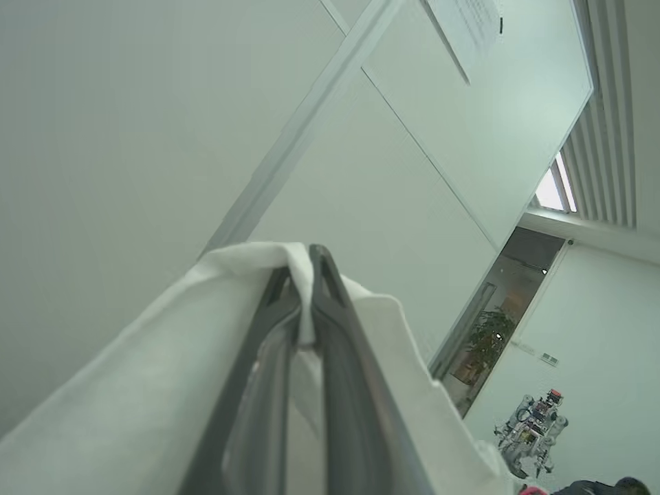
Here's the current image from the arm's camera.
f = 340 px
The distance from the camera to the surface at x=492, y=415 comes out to 3.254 m.
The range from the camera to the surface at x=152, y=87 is 0.430 m.
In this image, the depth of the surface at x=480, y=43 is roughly 0.816 m.
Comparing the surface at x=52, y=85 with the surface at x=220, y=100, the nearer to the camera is the surface at x=52, y=85.
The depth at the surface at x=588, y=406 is 2.929 m.
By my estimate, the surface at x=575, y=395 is 3.013 m from the camera.
